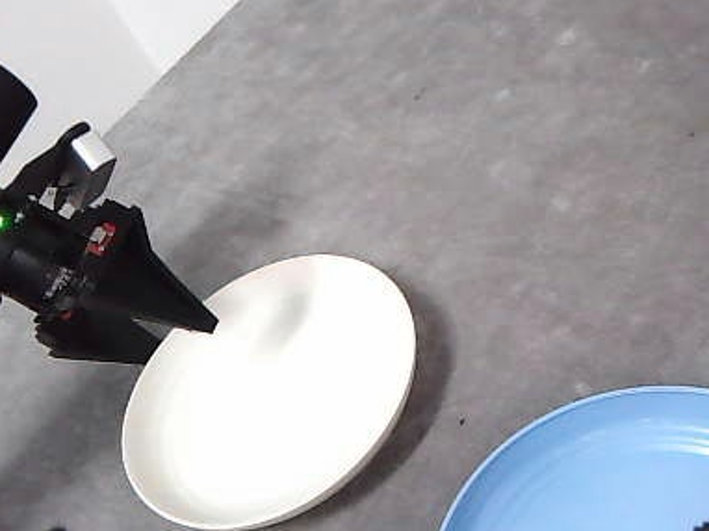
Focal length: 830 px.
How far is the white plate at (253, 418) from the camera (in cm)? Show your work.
Physical span ≈ 19.2 cm
Edges: (151, 506), (393, 284)
Span in pixels = sqrt((393 - 151)^2 + (506 - 284)^2) = 328 px
Depth = focal length * physical span / span in pixels = 830 * 19.2 / 328 = 48.6 cm
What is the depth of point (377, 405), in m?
0.473
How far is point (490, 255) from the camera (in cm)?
52.7
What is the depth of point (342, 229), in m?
0.603
